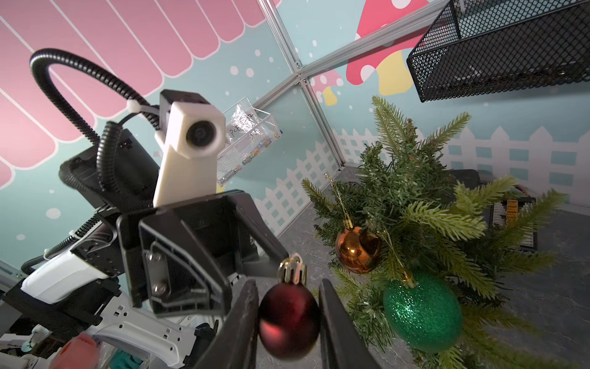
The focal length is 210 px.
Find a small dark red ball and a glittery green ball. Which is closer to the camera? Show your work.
Small dark red ball: at (289, 315), depth: about 8.4 cm
Glittery green ball: at (422, 309), depth: about 16.3 cm
Depths: 8.4 < 16.3
Closer: small dark red ball
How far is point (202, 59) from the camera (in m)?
0.662
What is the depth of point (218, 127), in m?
0.152
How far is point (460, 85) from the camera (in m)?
0.303
